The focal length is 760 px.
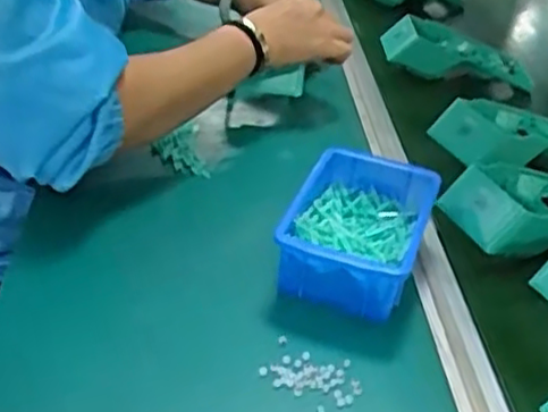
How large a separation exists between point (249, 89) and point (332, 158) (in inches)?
7.73

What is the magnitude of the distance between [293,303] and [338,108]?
0.331m

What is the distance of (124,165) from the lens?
0.689 meters

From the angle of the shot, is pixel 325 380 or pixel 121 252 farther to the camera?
pixel 121 252

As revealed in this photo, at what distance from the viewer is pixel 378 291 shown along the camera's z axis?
52.7 cm

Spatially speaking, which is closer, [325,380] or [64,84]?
[325,380]

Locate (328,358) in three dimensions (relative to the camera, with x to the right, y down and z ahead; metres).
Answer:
(0.036, 0.101, 0.508)

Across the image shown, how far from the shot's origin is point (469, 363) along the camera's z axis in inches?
20.74

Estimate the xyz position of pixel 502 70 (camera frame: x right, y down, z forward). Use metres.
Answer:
(0.287, -0.170, 0.949)

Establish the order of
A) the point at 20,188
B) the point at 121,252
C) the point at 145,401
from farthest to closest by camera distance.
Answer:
the point at 20,188, the point at 121,252, the point at 145,401

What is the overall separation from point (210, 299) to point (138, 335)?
0.062m

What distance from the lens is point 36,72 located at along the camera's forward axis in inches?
21.34

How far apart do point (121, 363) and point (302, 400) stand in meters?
0.122

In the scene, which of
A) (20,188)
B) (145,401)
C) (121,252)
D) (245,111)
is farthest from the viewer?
(245,111)

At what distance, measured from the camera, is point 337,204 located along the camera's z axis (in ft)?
2.014

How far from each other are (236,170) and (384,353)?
25.4cm

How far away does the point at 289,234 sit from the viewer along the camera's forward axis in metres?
0.534

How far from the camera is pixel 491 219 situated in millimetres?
625

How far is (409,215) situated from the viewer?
61.4 cm

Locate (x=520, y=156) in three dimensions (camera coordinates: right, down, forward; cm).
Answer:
(24.1, -4.9, 74.1)

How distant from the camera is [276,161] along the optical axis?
2.390ft

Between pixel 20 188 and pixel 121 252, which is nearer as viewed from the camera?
pixel 121 252

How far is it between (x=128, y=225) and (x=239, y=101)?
22.5cm
